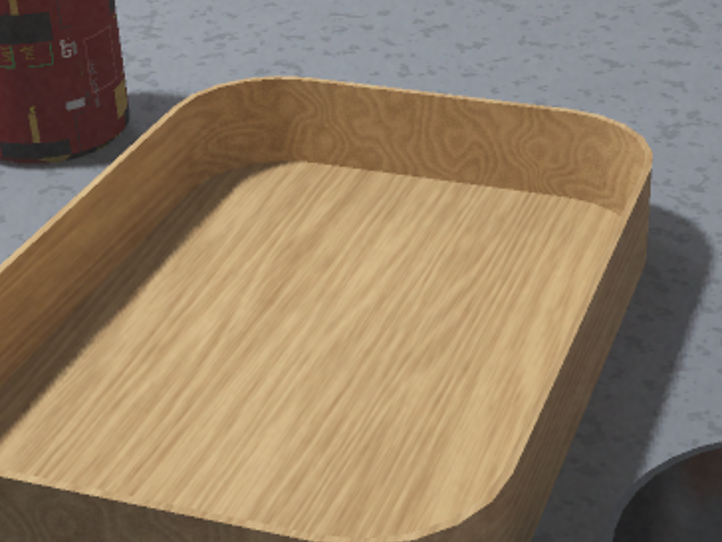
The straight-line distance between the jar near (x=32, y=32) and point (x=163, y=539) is 13 inches.
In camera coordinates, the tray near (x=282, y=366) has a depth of 24 inches.
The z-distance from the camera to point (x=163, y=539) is 19 inches.
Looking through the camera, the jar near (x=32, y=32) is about 29 inches away.
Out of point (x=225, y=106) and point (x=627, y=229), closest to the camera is point (x=627, y=229).
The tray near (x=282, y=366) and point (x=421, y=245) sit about 4 inches from each other.
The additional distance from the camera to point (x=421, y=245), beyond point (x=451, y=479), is 6 inches.
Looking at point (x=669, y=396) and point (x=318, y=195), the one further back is point (x=318, y=195).
